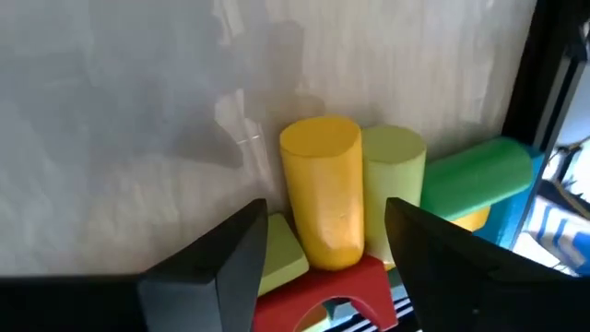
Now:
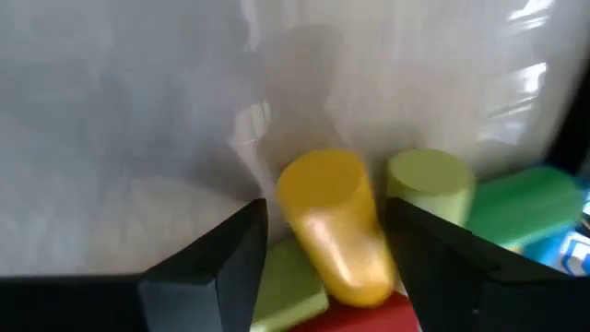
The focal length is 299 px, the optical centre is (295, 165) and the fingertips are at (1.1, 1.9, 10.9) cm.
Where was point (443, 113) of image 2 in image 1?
[399, 93]
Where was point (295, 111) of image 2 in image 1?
[268, 95]
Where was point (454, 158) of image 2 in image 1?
[412, 132]
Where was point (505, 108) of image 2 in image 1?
[458, 87]
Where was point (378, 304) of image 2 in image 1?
[351, 265]
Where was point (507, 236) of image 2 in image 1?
[468, 202]
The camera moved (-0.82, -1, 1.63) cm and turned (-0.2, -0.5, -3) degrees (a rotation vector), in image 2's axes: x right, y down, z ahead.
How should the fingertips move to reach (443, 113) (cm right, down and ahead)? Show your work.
In image 1: (399, 93)
Lens distortion: small
Without the rotation = (399, 93) rotated by (0.2, 0.5, 3) degrees = (406, 97)
Parallax in x = 406 − 443 = -37 px
Pixels from centre = 406 − 295 = 111 px
Depth = (focal length × move right − pixels from centre × move ahead) ÷ parallax = (299 × (-0.82) − 111 × 1.63) ÷ (-37) = (-245.18 − 180.93) ÷ (-37) = -426.11 ÷ (-37) = 11.5 cm
Right of the camera = (x − centre x) × depth ÷ focal length = (443 − 295) × 11.5 ÷ 299 = 5.7 cm
Down from the camera = (y − centre y) × depth ÷ focal length = (113 − 165) × 11.5 ÷ 299 = -2.0 cm
Offset = (right, down, depth) − fingertips = (5.7, -2.0, 11.5) − (1.1, 1.9, 10.9) = (4.6, -3.9, 0.6) cm
Between the fingers? no
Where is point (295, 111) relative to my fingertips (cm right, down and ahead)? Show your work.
In image 1: (268, 95)
Lens distortion: small
Without the rotation = (268, 95) rotated by (0.2, 0.5, 3) degrees = (274, 93)
Parallax in x = 274 − 295 = -21 px
Pixels from centre = 274 − 295 = -21 px
Depth = (focal length × move right − pixels from centre × move ahead) ÷ parallax = (299 × (-0.82) − (-21) × 1.63) ÷ (-21) = (-245.18 − (-34.23)) ÷ (-21) = -210.95 ÷ (-21) = 10.0 cm
Right of the camera = (x − centre x) × depth ÷ focal length = (295 − 295) × 10.0 ÷ 299 = 0.0 cm
Down from the camera = (y − centre y) × depth ÷ focal length = (111 − 165) × 10.0 ÷ 299 = -1.8 cm
Offset = (right, down, depth) − fingertips = (0.0, -1.8, 10.0) − (1.1, 1.9, 10.9) = (-1.1, -3.7, -0.9) cm
Between the fingers? no
